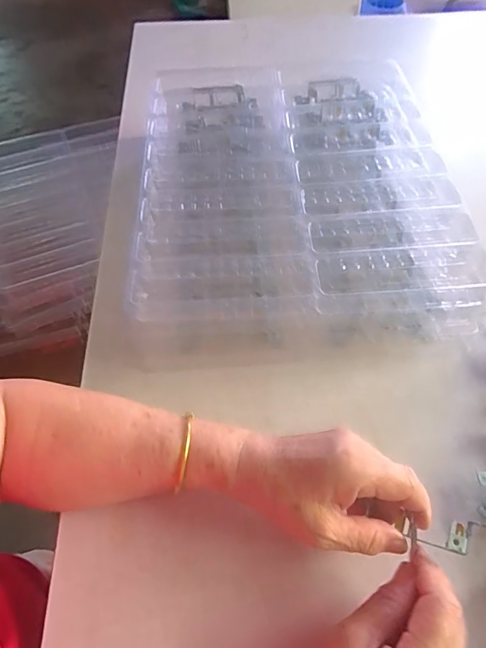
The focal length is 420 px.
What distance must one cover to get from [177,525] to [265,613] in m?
0.10

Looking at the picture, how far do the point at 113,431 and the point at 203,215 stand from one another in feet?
0.87

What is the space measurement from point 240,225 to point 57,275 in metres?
0.39

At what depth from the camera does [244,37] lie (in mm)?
986

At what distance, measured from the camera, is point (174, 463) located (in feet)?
1.04

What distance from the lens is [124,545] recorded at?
339 mm

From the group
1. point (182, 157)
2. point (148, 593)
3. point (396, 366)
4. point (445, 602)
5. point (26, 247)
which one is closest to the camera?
point (445, 602)

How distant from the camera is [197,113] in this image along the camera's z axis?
1.988ft

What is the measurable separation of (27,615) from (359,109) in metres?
0.68

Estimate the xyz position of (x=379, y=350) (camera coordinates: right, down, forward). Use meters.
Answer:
(0.145, 0.029, 0.439)

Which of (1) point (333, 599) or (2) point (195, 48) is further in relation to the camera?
(2) point (195, 48)

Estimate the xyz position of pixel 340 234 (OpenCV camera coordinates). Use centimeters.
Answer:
(10.6, -9.5, 46.0)

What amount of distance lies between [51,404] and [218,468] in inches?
5.71

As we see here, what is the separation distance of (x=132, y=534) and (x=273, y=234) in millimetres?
318

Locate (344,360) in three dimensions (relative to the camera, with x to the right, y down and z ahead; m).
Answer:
(0.106, 0.039, 0.436)

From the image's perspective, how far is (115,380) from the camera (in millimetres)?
431

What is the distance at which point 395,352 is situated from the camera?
0.44 metres

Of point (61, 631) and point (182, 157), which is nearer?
point (61, 631)

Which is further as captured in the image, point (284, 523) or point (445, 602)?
point (284, 523)

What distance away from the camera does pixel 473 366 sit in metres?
0.42

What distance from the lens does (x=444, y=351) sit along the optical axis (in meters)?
0.43

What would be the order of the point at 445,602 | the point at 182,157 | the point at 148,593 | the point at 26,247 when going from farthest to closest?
the point at 26,247
the point at 182,157
the point at 148,593
the point at 445,602

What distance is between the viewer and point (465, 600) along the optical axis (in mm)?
307
